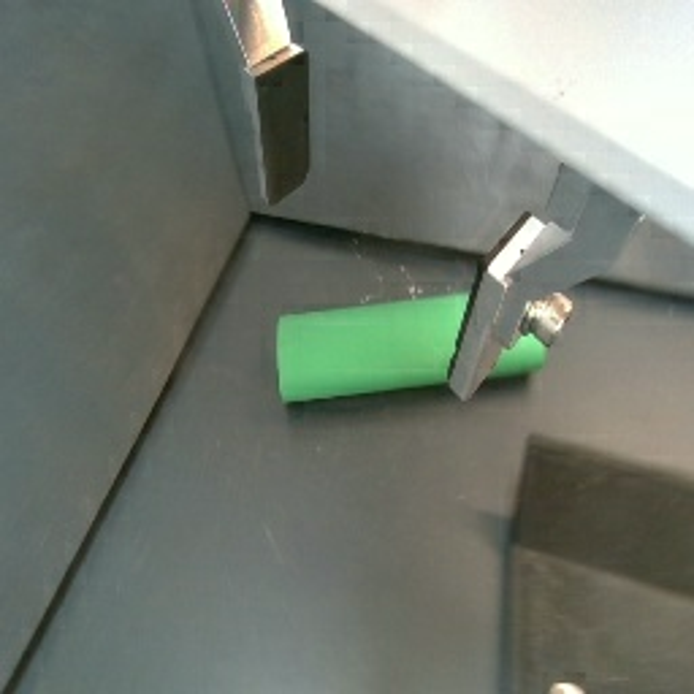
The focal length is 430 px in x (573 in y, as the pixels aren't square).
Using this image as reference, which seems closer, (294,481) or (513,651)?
(513,651)

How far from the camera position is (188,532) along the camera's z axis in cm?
22.2

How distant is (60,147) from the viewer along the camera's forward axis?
0.804ft

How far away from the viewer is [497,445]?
0.769ft

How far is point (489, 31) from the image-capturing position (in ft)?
0.229

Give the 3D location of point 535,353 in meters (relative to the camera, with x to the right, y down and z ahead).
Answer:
(0.109, 0.001, 0.236)

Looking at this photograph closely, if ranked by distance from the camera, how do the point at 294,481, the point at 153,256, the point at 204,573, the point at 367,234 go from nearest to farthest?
1. the point at 204,573
2. the point at 294,481
3. the point at 153,256
4. the point at 367,234

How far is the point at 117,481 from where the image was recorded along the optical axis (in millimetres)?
239

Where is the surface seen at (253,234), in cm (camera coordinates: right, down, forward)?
(-6.8, -6.9, 33.6)

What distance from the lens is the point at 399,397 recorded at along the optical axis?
25.4 cm

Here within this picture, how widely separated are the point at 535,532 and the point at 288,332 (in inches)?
5.84

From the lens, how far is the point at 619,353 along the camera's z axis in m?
0.258

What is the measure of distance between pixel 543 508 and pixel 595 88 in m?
0.168

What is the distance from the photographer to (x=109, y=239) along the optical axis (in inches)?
10.05

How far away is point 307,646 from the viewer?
7.58 inches

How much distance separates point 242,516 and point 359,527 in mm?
62

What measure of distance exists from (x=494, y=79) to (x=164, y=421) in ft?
0.780

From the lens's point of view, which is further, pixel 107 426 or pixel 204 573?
pixel 107 426

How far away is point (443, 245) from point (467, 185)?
0.113 ft

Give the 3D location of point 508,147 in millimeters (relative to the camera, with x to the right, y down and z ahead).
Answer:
(115, -103, 286)

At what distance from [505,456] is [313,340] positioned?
116 mm

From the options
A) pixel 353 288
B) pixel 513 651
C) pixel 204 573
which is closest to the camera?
pixel 513 651

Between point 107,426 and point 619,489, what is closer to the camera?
point 619,489
